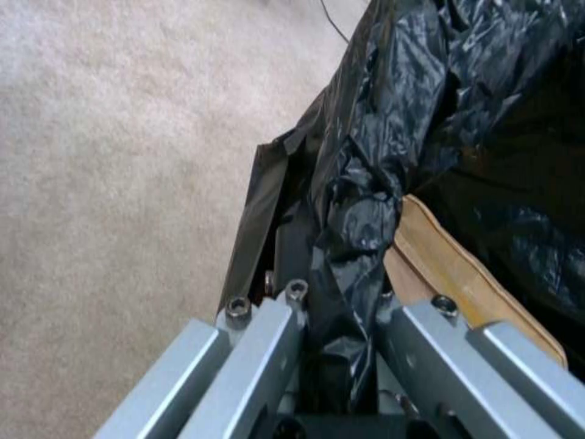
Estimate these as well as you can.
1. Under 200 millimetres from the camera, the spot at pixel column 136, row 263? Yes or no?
no
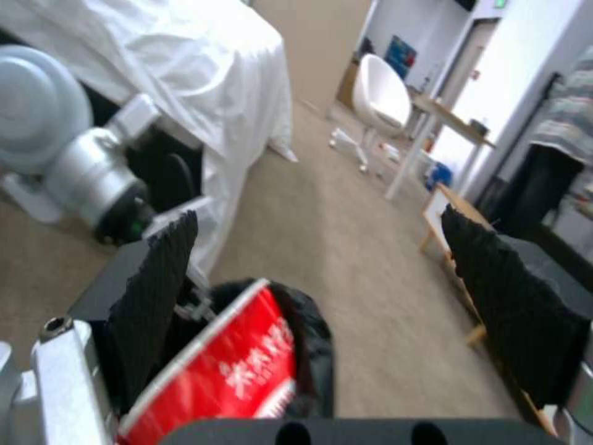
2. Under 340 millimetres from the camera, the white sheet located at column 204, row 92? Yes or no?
no
